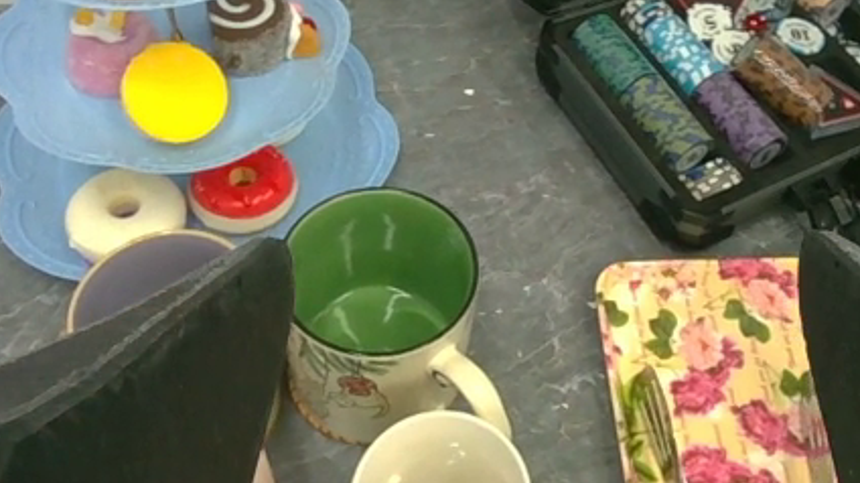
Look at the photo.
Work out how far left or right the green-lined mug at pixel [380, 248] is from the claw. Answer in a sentence.
Answer:
Relative to the jaws, the side-to-side position of the green-lined mug at pixel [380, 248] is 97 millimetres left.
Which way, and how far, should the hand shift sideways to be centered on the woven coaster at pixel [303, 410]? Answer in a sentence.
Answer:
Taken left-right from the claw, the woven coaster at pixel [303, 410] is located 139 millimetres left.
How far from the camera would you say the woven coaster at pixel [303, 410] is? Answer in a sentence.
Answer:
The depth of the woven coaster at pixel [303, 410] is 498 millimetres.
By how much should the gripper move forward to bring its tips level with the green-lined mug at pixel [380, 248]? Answer in a sentence.
Answer:
The axial distance from the jaws to the green-lined mug at pixel [380, 248] is 198 millimetres.
